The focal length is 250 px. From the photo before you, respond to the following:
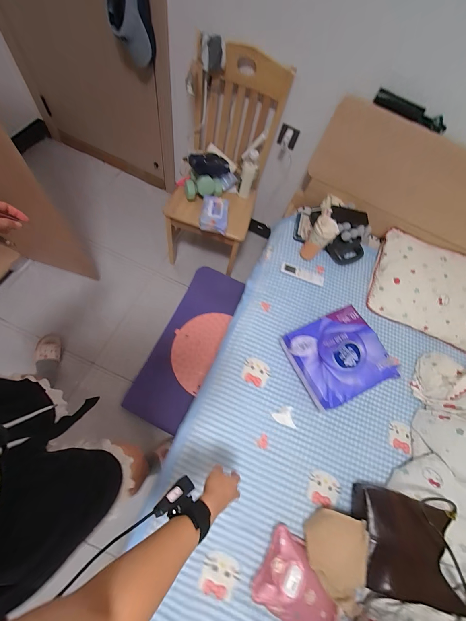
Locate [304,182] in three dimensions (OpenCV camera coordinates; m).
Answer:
(0.363, -0.648, 1.261)

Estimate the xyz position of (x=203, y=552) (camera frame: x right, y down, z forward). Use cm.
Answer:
(-7.8, 64.7, 66.7)

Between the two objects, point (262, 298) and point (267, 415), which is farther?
point (262, 298)

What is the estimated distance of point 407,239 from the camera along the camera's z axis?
1100 millimetres

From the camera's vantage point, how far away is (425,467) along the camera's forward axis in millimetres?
785

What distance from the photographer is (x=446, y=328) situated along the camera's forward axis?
1.011 metres

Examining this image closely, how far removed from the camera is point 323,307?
1.010 metres

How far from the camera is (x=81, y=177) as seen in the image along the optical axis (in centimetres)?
156.1

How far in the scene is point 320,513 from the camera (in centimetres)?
72.5

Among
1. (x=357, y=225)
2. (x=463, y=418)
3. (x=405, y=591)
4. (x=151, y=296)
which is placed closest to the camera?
(x=405, y=591)

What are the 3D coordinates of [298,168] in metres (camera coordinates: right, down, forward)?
(0.321, -0.691, 1.215)

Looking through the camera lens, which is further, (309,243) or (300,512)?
(309,243)

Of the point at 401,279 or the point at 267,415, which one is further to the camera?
the point at 401,279

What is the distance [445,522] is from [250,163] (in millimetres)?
1406

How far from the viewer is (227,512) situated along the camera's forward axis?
2.328ft

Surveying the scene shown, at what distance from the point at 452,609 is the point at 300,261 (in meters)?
1.055

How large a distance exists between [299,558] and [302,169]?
4.791 feet

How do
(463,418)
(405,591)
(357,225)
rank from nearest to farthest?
1. (405,591)
2. (463,418)
3. (357,225)

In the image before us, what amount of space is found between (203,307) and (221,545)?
97.0cm

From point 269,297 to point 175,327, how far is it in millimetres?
580

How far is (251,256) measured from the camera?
1541 millimetres

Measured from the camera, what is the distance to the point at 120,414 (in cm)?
115.7

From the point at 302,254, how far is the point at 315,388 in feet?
1.821
